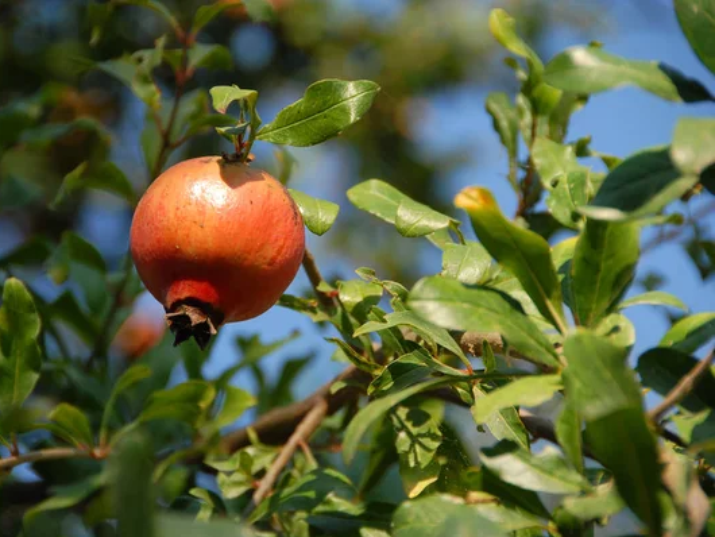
Input: Can the hand, opened 1.5in, get around the pomegranate fruit seen at (216,243)? Yes or no?
Output: no
Input: I need the width of the narrow green leaf seen at (614,420). Give it in inches.
Output: 0.8in or so.
Input: How long is the narrow green leaf seen at (614,420) please? Give it in inches.
Output: Looks like 3.0in.
Input: What's the grasp width for the dried brown calyx tip seen at (193,321)? Give it in inches.
Output: Close to 0.9in.
Input: Camera distance of the dried brown calyx tip seen at (193,321)? Give it in inches.
Output: Roughly 21.9in from the viewpoint.
Input: If I'm looking through this camera, how far away is the thin brown twig seen at (23,460)? Give it in inches.
Output: Close to 24.8in.
Input: Between the narrow green leaf seen at (614,420) and the pomegranate fruit seen at (216,243), which is at greater depth?
Output: The pomegranate fruit is farther.
